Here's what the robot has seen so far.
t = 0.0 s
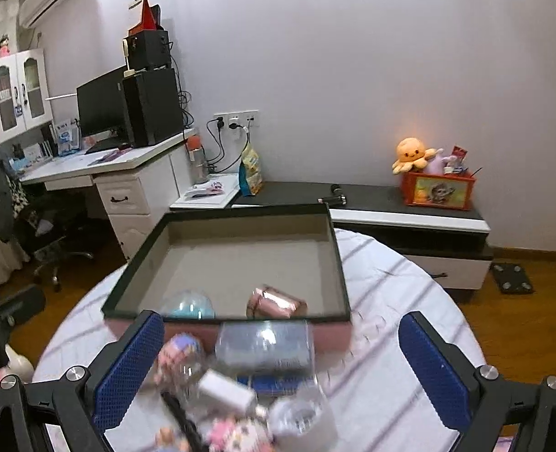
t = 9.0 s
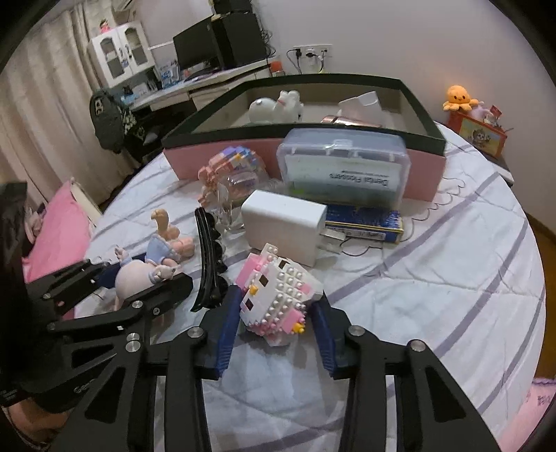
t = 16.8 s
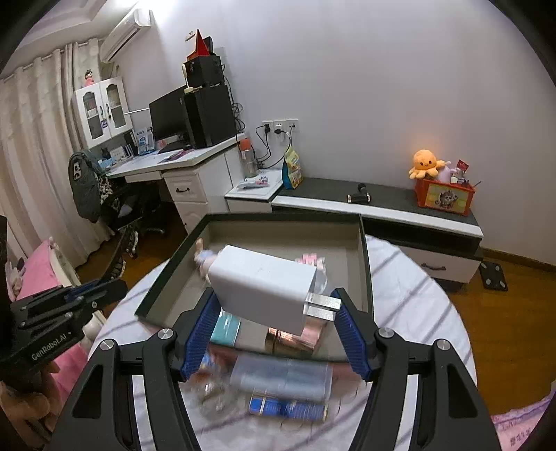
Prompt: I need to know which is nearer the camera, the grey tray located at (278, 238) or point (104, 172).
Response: grey tray located at (278, 238)

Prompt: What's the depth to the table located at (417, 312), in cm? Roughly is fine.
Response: 22

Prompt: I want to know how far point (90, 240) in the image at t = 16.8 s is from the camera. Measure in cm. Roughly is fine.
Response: 179

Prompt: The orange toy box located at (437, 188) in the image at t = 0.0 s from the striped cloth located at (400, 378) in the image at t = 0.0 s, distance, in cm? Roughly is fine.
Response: 109

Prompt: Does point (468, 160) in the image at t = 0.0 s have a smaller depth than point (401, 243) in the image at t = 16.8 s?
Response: no

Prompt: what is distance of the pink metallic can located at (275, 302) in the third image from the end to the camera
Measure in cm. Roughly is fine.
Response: 28

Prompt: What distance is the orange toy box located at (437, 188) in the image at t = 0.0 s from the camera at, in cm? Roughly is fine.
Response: 109

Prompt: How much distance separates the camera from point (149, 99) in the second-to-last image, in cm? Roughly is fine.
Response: 127

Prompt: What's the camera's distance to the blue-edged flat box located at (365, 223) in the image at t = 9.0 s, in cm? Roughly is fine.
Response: 14

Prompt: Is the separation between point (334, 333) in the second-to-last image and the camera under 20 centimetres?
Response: yes

